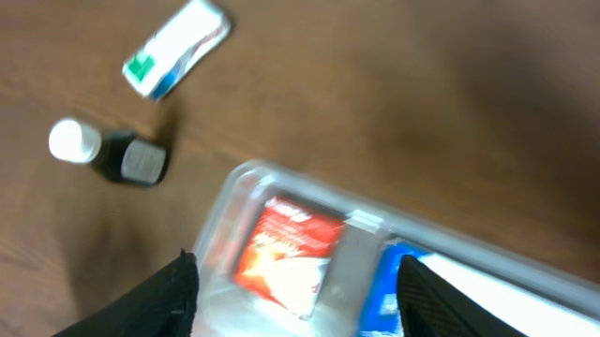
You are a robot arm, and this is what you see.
closer to fingertips, the red packet vs the white cap	The red packet
left or right the dark bottle	Left
range to the dark bottle	282 millimeters
